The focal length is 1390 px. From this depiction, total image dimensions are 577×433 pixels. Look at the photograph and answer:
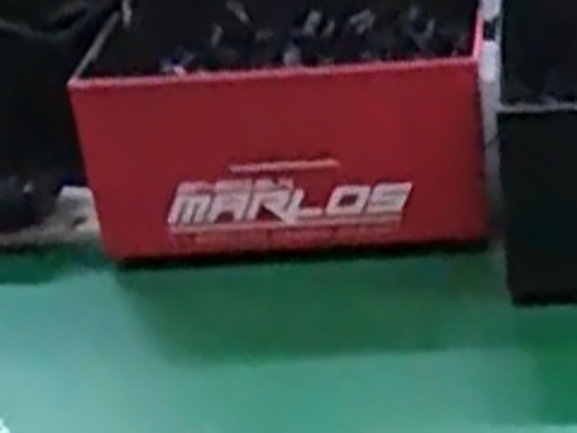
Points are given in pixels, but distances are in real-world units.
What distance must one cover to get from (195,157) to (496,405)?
197 millimetres

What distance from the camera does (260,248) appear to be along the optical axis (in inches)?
26.33

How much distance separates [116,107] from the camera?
2.123ft

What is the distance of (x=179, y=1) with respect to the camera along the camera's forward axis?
2.629ft

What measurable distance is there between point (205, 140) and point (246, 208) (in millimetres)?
38

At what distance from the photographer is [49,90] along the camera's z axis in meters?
0.72

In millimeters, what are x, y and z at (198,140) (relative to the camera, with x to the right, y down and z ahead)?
(-41, -35, 649)

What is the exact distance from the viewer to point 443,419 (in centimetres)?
53.6

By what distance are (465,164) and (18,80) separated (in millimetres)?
232

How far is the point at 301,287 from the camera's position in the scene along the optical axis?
0.66 metres

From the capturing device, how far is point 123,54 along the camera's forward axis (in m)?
0.77

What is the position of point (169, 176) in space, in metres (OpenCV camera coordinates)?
(-0.055, -0.018, 0.656)

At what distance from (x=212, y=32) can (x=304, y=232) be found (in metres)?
0.20

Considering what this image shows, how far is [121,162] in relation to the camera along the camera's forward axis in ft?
2.15

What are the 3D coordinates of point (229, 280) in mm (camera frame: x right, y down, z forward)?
(-29, 31, 689)

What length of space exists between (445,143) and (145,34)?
8.60 inches

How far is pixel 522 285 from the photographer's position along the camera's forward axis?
61.2 centimetres
